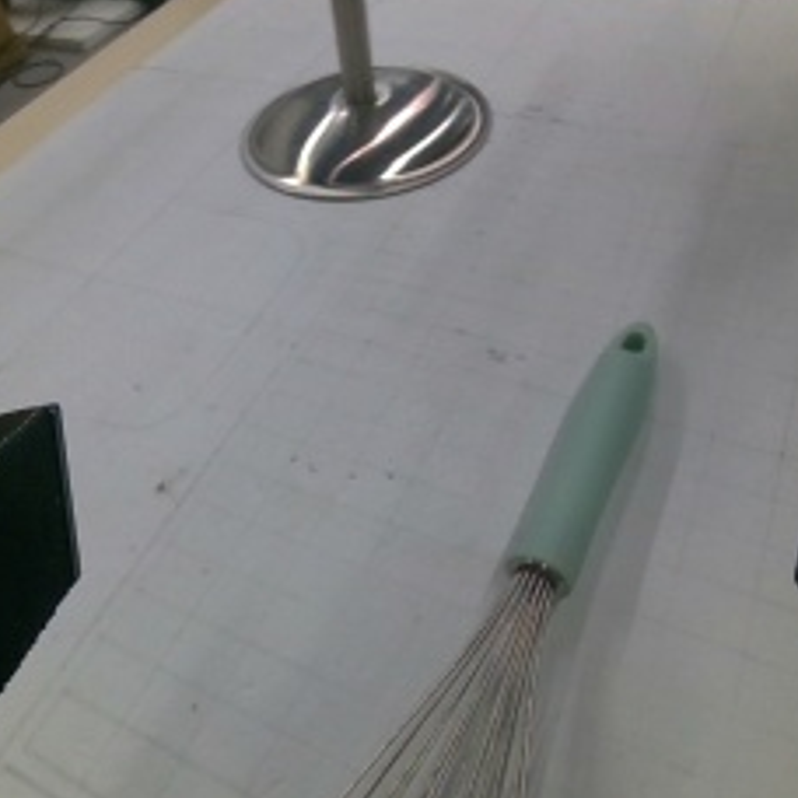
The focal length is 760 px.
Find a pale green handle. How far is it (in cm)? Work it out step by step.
Pixel: (589, 453)
Endpoints: (554, 438), (622, 467)
Size in pixels = √((622 - 554)² + (467 - 438)²) = 74 px
Physical size ≈ 2.5 cm
Distance = focal length × physical size / size in pixels = 760 × 2.5 / 74 = 25.7 cm
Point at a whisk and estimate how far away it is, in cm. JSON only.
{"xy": [449, 768], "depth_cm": 21.8}
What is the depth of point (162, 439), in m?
0.313
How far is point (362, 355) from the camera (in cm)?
33.1
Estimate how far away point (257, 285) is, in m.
0.371
